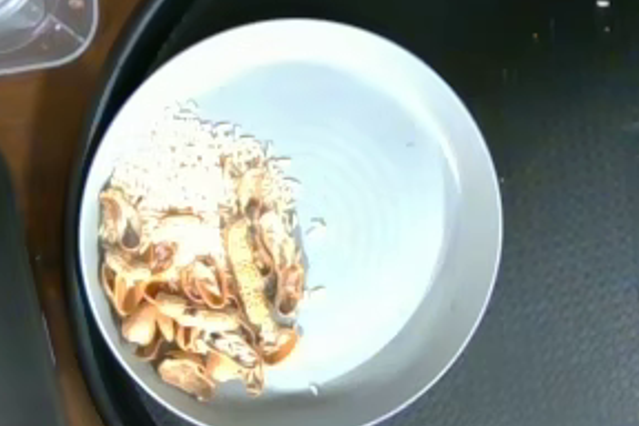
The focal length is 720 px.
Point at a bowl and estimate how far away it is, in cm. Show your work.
Position in the image: (316, 85)
Edges: (78, 231), (500, 231)
Size in pixels = 500 - 78 = 422 px
True size: about 18.7 cm
Distance = focal length * true size / size in pixels = 720 * 18.7 / 422 = 31.9 cm
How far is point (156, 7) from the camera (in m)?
0.296
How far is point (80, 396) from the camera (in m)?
0.332
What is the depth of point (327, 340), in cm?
34.0
